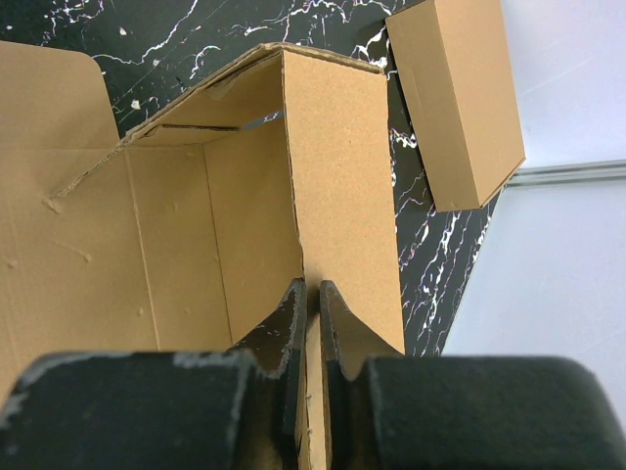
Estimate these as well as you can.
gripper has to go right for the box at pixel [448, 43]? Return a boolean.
true

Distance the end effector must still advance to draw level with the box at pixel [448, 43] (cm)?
36.9cm

